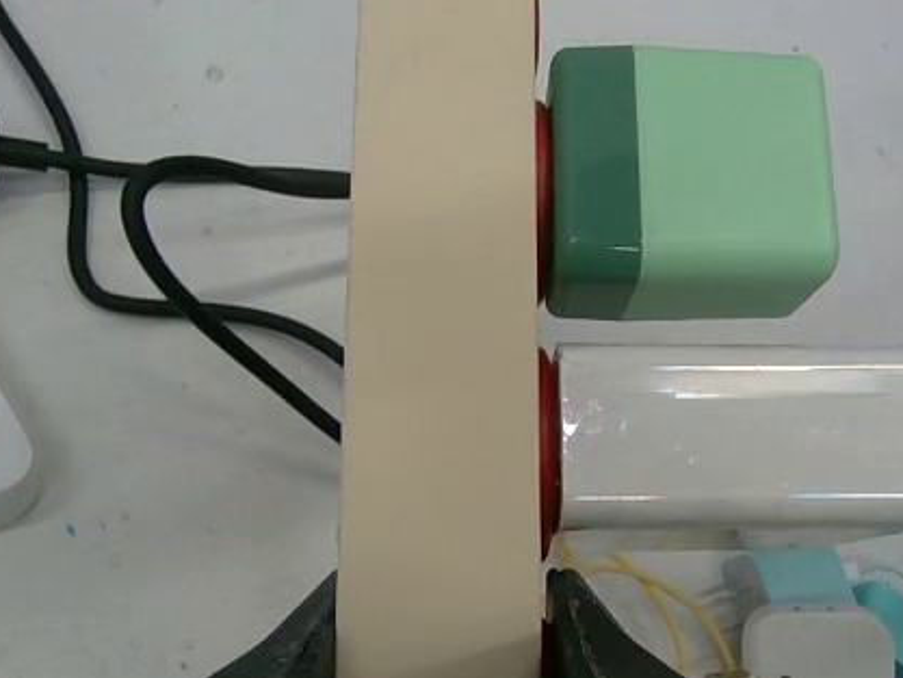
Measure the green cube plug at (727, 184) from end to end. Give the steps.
Actual span ≈ 4.4 cm
Opposite edges: (555, 184), (830, 184)
Span in pixels = 830 - 555 = 275 px
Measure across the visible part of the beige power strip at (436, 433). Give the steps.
Actual span ≈ 2.7 cm
Opposite edges: (345, 433), (535, 433)
Span in pixels = 535 - 345 = 190 px
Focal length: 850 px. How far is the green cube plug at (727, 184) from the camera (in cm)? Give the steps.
Distance = focal length · actual span / span in pixels = 850 · 4.4 / 275 = 13.6 cm
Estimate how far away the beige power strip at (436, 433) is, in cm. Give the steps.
Distance = focal length · actual span / span in pixels = 850 · 2.7 / 190 = 12.1 cm
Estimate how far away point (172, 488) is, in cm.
31.5
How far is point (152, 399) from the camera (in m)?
0.323
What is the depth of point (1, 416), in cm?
27.6
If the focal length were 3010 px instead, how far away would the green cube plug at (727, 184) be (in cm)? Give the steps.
Distance = focal length · actual span / span in pixels = 3010 · 4.4 / 275 = 48.2 cm
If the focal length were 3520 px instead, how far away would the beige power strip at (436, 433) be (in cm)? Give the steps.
Distance = focal length · actual span / span in pixels = 3520 · 2.7 / 190 = 50.0 cm
